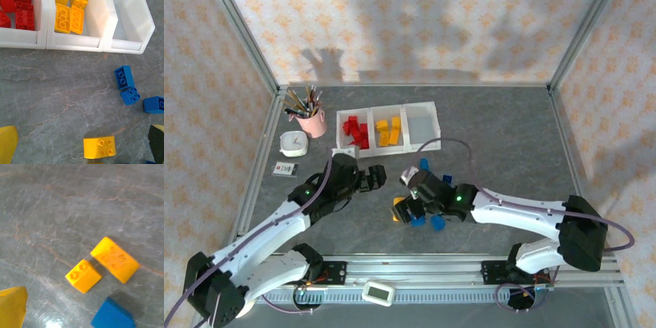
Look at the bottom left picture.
With the gripper as reference, the blue lego located at (112, 316) sits to the right.
On the wrist cam picture, the blue lego located at (112, 316) is away from where the fingers aim, vertically, by 8.0 cm down.
Counting only the direction the gripper points, the blue lego located at (112, 316) is ahead of the jaw tips by 4.3 cm.
